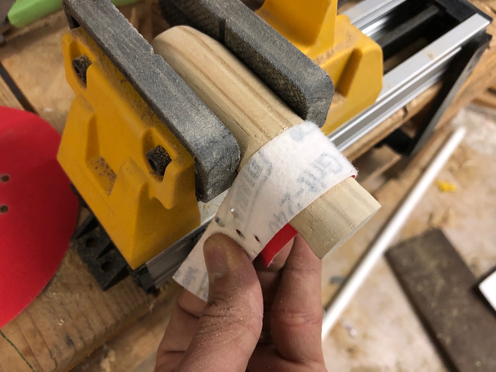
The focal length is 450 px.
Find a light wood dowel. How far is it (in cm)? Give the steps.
Position in the image: (259, 129)
Edges: (172, 30), (353, 232)
Size in the image = sqrt((353 - 172)^2 + (232 - 30)^2) = 271 px
Real size ≈ 12.7 cm
Distance = focal length * real size / size in the image = 450 * 12.7 / 271 = 21.1 cm
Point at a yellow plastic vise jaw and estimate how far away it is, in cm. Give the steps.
Position in the image: (122, 156)
Edges: (69, 33), (164, 248)
Size in the image = sqrt((164 - 69)^2 + (248 - 33)^2) = 235 px
Real size ≈ 12.1 cm
Distance = focal length * real size / size in the image = 450 * 12.1 / 235 = 23.2 cm
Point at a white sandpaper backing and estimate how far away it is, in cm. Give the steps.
Position in the image: (270, 196)
Edges: (179, 284), (328, 139)
Size in the image = sqrt((328 - 179)^2 + (284 - 139)^2) = 208 px
Real size ≈ 9.3 cm
Distance = focal length * real size / size in the image = 450 * 9.3 / 208 = 20.1 cm
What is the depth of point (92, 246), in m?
0.303
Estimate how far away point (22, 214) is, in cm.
30.1
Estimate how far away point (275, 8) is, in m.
0.256
